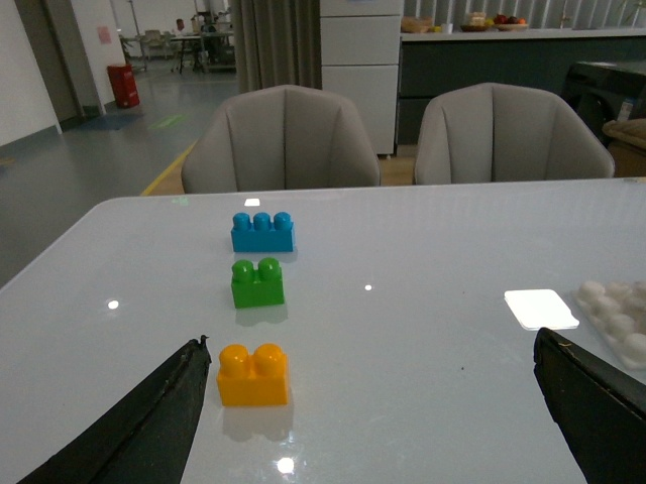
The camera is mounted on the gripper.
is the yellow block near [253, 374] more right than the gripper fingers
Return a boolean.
False
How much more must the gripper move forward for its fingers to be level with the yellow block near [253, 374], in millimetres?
About 185 mm
